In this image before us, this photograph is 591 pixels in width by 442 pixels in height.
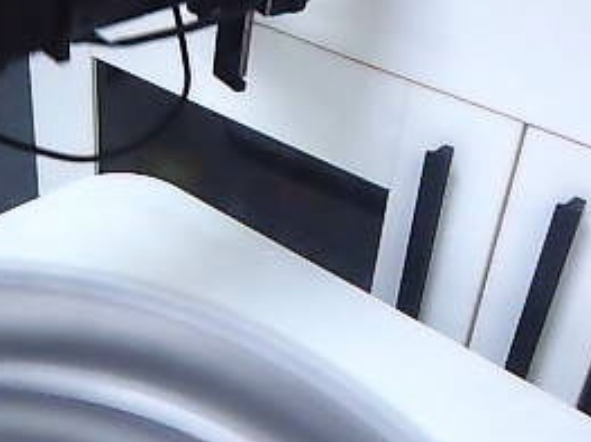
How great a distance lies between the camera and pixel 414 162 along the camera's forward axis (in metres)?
0.60

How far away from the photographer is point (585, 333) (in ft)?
1.90

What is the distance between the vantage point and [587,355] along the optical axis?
0.58 metres

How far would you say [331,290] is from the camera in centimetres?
60.6

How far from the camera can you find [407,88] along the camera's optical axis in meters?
0.59

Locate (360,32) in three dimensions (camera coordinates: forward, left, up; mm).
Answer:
(592, -36, 105)

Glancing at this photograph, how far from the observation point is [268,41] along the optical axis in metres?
0.64

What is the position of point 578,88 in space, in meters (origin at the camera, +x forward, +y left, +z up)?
(0.526, -0.137, 0.064)

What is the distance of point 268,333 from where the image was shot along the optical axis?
567 mm

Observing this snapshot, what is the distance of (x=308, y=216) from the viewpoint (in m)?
0.68

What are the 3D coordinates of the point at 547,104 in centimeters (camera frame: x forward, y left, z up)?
(54.0, -12.5, 5.8)

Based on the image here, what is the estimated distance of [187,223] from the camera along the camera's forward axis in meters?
0.65
